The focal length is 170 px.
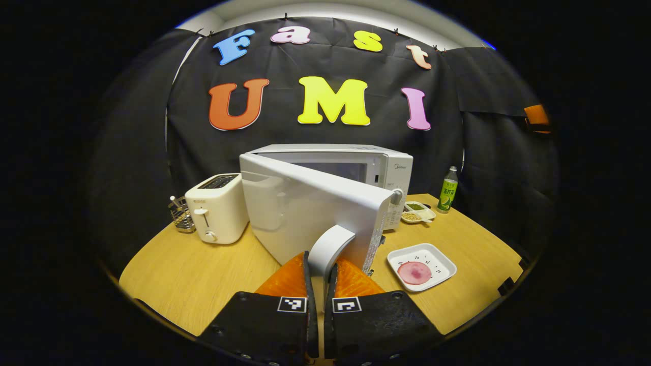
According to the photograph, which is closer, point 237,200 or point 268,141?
point 237,200

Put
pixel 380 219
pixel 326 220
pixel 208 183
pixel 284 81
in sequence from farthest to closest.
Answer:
pixel 284 81 → pixel 208 183 → pixel 326 220 → pixel 380 219

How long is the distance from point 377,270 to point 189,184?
0.866 meters

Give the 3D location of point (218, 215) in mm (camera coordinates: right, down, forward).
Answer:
(-234, 74, 302)

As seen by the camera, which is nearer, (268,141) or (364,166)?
(364,166)

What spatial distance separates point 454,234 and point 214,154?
988 mm

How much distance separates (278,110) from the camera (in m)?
0.629

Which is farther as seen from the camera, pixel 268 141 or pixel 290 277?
pixel 268 141

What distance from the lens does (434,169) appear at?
2.633ft

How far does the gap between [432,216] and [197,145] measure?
3.365 feet

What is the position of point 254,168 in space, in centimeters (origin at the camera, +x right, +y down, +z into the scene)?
(-11.4, -3.3, 24.7)

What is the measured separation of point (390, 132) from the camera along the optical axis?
28.89 inches

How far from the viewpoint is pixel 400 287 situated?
229 mm

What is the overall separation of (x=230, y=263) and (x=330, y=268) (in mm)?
299

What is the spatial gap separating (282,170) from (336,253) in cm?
12.2

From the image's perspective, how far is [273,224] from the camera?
235mm

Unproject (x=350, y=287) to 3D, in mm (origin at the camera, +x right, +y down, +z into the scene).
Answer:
(16, 71, 81)

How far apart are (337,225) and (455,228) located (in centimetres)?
51.6

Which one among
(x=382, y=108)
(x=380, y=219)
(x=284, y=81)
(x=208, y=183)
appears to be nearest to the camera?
(x=380, y=219)

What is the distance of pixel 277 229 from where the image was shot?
0.745 ft

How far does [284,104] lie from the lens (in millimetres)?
627

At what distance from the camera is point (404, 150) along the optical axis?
2.501 feet

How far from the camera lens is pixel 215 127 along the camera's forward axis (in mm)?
570
